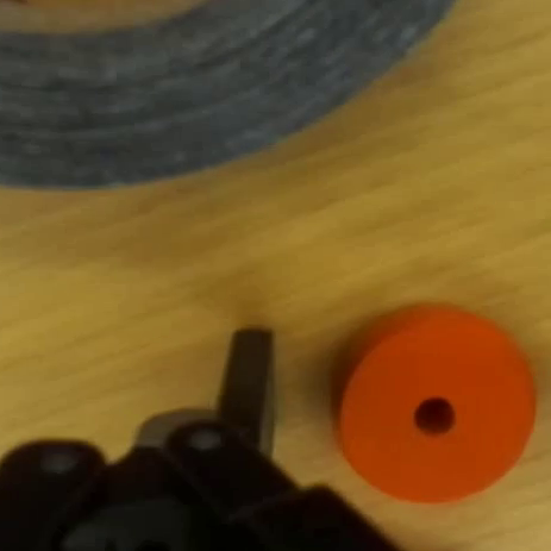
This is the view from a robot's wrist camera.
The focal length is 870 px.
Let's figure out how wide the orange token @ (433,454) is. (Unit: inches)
1.4 inches, roughly.
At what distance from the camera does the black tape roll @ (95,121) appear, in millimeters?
Close to 107 millimeters.
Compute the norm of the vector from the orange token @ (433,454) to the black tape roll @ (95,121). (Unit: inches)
~3.5 inches
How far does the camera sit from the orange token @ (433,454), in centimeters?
Roughly 16.0 centimeters.
